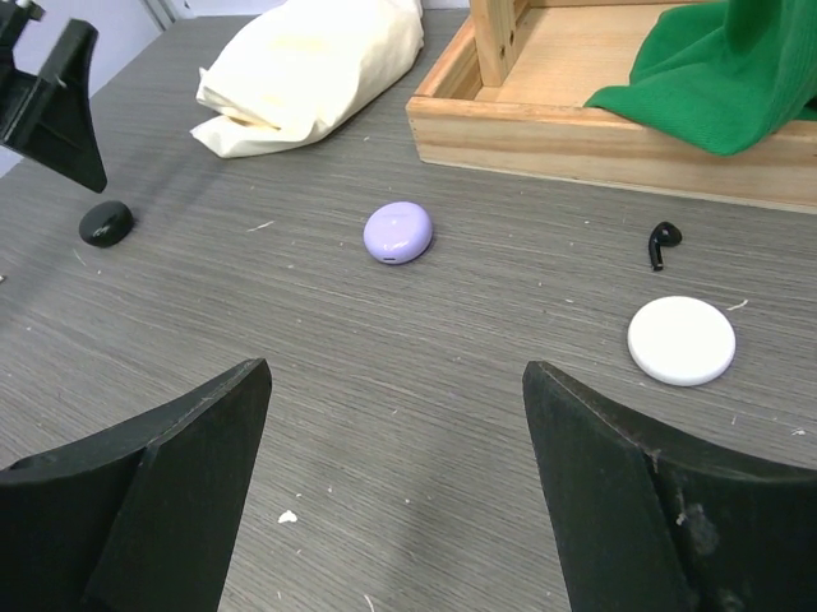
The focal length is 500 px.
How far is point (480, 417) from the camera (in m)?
0.275
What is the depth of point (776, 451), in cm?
22.8
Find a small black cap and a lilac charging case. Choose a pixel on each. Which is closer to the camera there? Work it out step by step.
Small black cap: pixel (106, 223), depth ≈ 44.8 cm
Lilac charging case: pixel (398, 232), depth ≈ 34.2 cm
Compare the depths: 34.2 < 44.8
Closer to the camera: lilac charging case
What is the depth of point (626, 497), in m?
0.083
